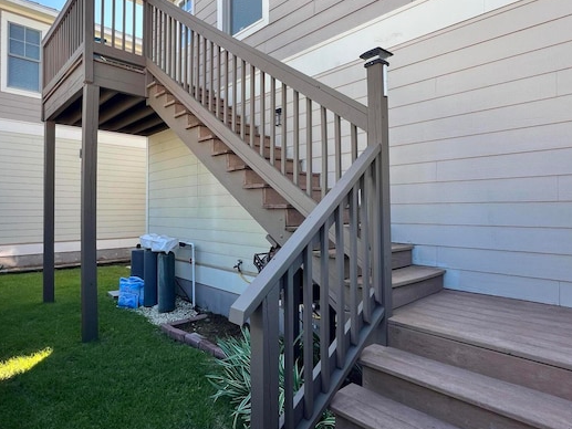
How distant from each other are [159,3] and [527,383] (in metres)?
4.66

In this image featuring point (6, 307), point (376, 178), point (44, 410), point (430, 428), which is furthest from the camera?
point (6, 307)

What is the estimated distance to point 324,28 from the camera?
372 cm

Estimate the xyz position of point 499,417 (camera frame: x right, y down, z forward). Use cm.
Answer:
(82, 78, 145)

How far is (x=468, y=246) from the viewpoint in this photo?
2.73 meters

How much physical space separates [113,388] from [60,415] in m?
0.41

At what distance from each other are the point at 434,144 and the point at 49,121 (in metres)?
5.51

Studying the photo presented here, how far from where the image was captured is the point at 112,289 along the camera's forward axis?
6370 millimetres

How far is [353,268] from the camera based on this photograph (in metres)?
1.88

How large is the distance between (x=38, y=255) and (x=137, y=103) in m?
5.92

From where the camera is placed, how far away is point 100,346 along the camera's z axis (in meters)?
3.61

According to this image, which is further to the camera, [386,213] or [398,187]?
[398,187]

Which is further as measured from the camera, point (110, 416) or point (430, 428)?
point (110, 416)

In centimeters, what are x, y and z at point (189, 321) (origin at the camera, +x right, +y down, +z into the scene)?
(-122, 134, 452)

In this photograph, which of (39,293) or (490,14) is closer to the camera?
(490,14)

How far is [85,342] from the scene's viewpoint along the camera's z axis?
3.68 m

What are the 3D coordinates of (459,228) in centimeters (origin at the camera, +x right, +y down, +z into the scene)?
(129, 10, 276)

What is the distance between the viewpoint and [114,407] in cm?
254

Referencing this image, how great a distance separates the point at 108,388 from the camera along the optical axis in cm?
280

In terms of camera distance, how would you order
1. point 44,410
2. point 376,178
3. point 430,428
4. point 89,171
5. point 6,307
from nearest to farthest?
1. point 430,428
2. point 376,178
3. point 44,410
4. point 89,171
5. point 6,307

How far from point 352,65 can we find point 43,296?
5346 mm

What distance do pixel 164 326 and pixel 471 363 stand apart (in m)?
3.41

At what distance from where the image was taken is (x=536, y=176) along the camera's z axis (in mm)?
2440
